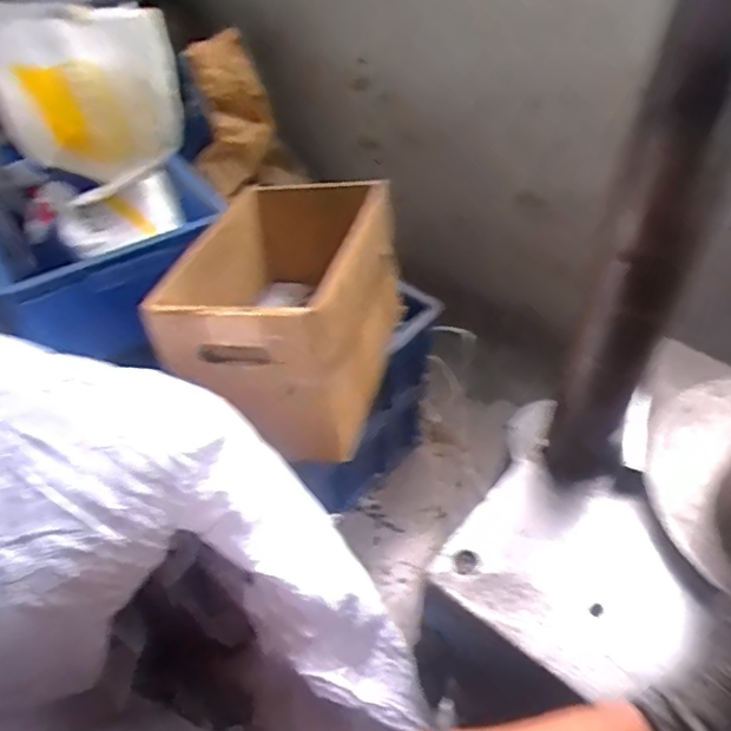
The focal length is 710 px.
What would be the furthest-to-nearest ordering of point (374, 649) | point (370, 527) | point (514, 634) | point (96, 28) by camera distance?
1. point (370, 527)
2. point (96, 28)
3. point (374, 649)
4. point (514, 634)

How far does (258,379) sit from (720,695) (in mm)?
505

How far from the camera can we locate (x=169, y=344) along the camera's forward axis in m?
0.722

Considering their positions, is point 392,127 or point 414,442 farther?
point 392,127

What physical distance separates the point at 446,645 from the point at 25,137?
99.4 centimetres

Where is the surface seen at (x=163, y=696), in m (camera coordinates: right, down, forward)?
(-0.192, 0.314, 0.670)

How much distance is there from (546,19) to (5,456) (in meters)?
1.348

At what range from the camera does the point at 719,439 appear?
2.040ft

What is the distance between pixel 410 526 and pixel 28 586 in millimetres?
739

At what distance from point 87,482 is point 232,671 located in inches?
14.97

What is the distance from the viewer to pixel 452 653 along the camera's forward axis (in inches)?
24.40

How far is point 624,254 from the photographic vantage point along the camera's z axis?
45.5 cm

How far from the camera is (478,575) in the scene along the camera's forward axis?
55.1cm

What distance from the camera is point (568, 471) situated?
0.619 metres

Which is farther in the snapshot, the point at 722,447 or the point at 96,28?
the point at 96,28

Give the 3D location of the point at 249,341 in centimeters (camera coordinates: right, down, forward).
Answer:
(-11.7, -2.4, 70.8)

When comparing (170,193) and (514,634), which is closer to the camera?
(514,634)

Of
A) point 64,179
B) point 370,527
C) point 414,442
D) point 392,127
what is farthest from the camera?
point 392,127

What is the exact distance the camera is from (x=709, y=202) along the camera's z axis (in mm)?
429

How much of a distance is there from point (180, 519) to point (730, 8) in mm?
433

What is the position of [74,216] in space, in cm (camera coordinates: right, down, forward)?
(-36.8, -18.9, 89.4)

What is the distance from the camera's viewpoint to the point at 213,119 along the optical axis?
3.698 feet

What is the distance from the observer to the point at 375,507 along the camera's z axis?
109.2cm
